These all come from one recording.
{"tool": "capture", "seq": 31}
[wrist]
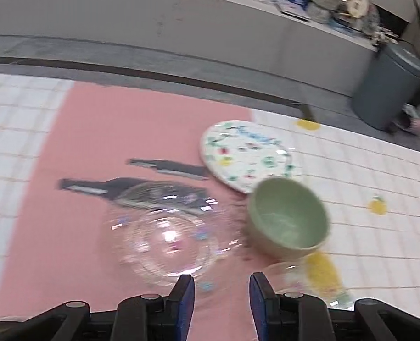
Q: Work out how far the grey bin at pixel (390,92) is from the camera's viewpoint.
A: I'd say 139.0 cm.
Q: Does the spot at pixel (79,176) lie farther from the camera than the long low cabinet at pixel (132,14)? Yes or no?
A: no
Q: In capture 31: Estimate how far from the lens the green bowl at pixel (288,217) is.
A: The depth is 39.3 cm.
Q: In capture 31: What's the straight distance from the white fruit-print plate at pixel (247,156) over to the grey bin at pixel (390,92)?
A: 125.0 cm
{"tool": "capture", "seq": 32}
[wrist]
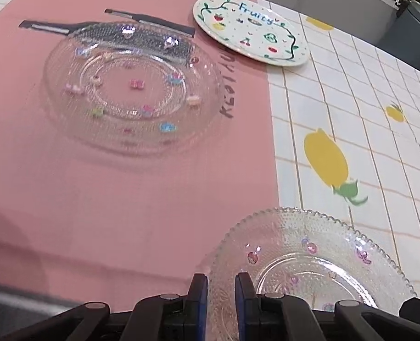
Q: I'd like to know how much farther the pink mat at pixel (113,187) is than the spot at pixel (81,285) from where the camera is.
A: Around 4.2 cm, I think.
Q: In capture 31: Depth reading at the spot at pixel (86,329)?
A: About 8.5 cm from the camera.
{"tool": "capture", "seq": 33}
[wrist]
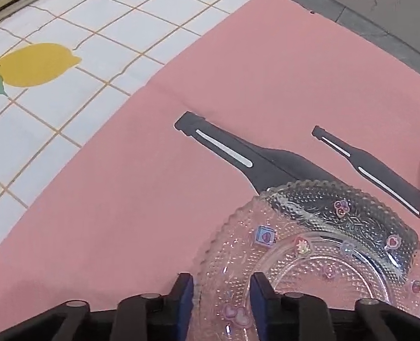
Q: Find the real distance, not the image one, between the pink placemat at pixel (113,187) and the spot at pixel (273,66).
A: About 15.4 cm.
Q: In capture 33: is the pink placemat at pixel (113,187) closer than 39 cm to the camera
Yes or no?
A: yes
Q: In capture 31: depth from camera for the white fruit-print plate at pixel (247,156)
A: Somewhere near 46.9 cm.
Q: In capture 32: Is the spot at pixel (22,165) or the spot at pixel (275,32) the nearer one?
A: The spot at pixel (22,165), by the look of it.
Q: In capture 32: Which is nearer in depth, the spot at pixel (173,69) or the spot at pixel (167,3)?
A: It looks like the spot at pixel (173,69) is nearer.
